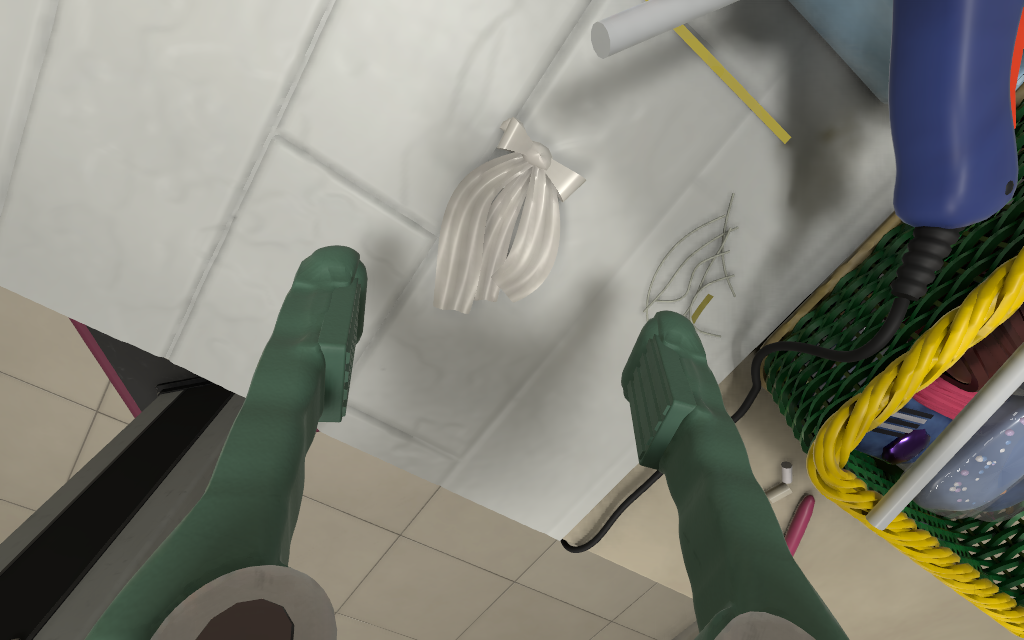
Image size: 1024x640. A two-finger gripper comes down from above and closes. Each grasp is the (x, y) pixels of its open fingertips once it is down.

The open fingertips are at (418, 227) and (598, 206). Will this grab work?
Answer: No

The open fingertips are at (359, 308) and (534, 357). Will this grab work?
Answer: No

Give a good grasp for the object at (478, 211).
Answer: [[418, 205], [579, 247]]

